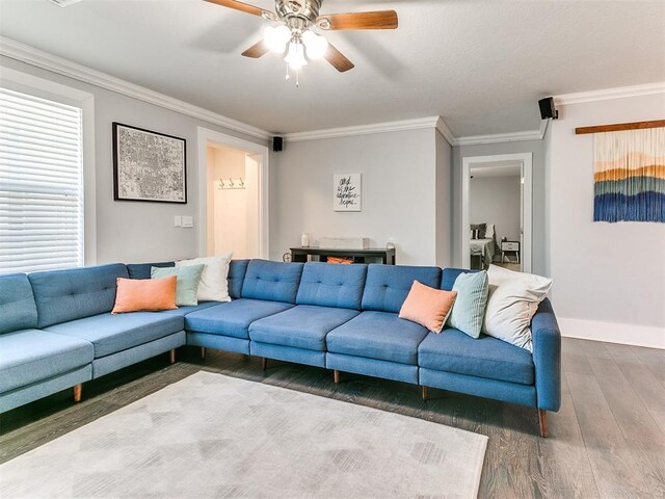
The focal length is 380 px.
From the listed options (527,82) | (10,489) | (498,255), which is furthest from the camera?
(498,255)

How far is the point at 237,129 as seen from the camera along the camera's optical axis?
16.3ft

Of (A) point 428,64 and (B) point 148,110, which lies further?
(B) point 148,110

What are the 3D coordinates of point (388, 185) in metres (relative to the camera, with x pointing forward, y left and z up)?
(5.02, -0.74, 0.85)

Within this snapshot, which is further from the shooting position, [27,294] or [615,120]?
[615,120]

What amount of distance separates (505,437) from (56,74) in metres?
4.15

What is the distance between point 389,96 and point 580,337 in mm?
3167

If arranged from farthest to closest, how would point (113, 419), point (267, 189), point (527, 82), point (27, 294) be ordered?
point (267, 189) → point (527, 82) → point (27, 294) → point (113, 419)

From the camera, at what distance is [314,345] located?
8.75 feet

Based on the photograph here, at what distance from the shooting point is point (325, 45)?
2.12 metres

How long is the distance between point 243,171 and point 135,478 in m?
4.93

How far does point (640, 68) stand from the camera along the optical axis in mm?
3184

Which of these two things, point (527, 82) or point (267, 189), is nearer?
point (527, 82)

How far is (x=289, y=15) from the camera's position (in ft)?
6.73

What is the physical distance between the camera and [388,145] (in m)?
5.00

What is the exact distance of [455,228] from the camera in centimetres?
591

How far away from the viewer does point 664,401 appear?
8.18ft

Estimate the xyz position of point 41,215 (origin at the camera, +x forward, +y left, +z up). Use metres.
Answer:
(3.01, 2.31, 0.27)

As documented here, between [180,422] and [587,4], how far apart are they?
3474 millimetres

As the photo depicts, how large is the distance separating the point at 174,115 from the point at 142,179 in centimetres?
83

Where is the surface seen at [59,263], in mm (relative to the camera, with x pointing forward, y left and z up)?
(3141, 2260, -116)

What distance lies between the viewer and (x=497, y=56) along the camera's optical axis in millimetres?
2975

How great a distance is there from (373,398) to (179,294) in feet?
6.41
